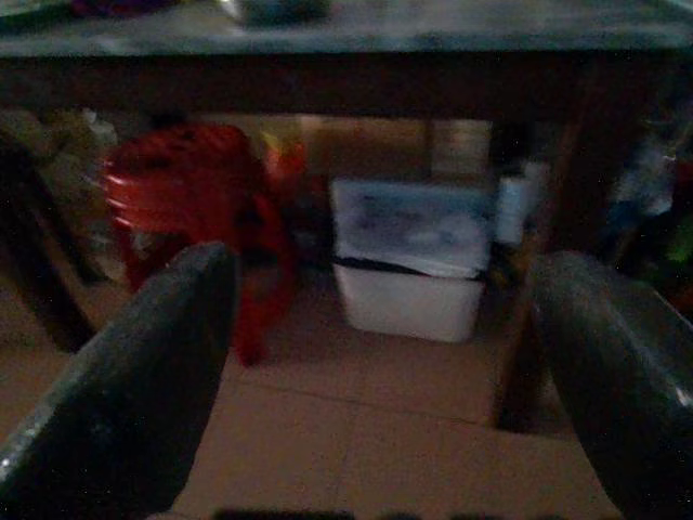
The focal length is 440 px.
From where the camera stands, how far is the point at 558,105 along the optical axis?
1.519ft

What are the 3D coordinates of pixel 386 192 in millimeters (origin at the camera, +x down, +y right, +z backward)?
(-137, 97, -1037)

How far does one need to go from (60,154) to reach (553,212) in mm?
1235

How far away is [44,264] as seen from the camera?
0.937 metres

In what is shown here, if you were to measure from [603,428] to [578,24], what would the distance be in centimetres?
44.8

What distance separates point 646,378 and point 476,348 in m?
1.001

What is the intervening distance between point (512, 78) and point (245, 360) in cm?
79.8

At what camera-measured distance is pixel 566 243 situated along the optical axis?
558 millimetres

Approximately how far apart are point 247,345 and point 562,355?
939 mm

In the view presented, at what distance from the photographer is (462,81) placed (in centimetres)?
46.1

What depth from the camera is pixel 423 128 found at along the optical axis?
977mm

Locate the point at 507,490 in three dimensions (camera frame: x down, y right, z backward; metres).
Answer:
(0.422, 0.285, -0.756)

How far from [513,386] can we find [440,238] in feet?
1.035

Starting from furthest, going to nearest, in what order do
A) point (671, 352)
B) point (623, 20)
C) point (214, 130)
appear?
point (214, 130) → point (623, 20) → point (671, 352)

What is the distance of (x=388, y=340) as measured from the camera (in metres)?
1.045

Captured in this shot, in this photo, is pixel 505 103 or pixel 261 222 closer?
pixel 505 103

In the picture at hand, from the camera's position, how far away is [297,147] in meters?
1.075

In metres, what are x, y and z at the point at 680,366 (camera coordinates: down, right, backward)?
(0.016, 0.047, -0.061)

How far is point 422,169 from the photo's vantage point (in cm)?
102.7

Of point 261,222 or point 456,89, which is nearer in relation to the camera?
point 456,89

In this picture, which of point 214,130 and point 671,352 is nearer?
point 671,352

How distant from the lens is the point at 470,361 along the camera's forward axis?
97.9 centimetres

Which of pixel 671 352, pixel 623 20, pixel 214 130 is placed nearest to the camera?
pixel 671 352
